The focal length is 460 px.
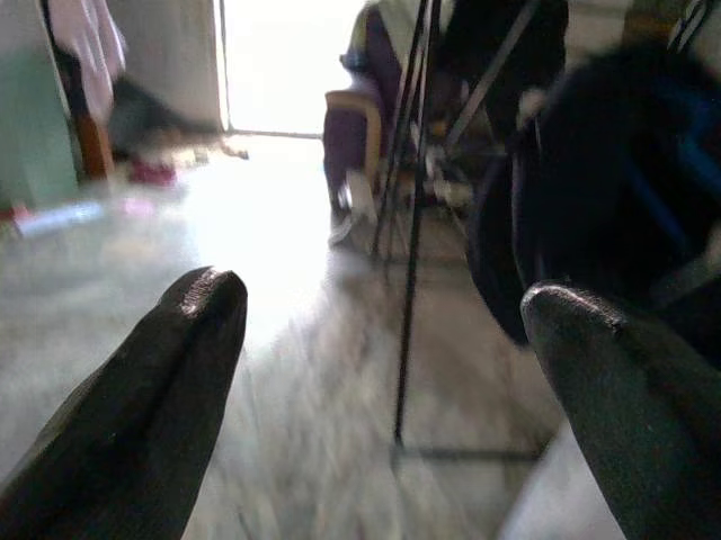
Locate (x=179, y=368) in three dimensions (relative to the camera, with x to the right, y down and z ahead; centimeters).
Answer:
(-2.7, 1.4, 6.6)

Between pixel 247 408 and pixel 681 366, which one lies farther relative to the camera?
pixel 247 408

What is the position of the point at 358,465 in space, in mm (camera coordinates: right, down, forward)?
(-17, 394, 920)

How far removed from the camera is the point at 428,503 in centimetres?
86.6

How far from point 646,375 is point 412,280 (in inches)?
32.08

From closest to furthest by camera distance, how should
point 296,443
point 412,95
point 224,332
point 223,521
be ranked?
1. point 224,332
2. point 223,521
3. point 296,443
4. point 412,95

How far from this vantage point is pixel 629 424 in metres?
0.070

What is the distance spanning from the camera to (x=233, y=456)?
2.969ft

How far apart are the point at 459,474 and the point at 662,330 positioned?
954 millimetres

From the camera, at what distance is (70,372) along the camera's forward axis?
1.031 metres

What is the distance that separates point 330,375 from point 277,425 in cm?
19.5

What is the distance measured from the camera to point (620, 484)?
73mm

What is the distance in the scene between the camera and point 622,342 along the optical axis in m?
0.072

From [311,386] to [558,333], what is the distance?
1042 mm

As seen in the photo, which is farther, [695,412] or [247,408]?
[247,408]

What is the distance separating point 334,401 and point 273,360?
0.197 metres

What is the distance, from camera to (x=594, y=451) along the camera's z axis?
8.0 centimetres

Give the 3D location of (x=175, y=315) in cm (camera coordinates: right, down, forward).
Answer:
(-3.2, 0.8, 7.5)

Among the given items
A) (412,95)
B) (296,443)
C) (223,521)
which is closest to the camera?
(223,521)

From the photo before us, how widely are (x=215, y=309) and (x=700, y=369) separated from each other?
75 millimetres

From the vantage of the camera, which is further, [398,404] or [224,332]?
[398,404]

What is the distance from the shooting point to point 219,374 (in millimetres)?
83

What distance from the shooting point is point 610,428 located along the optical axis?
7.5 cm
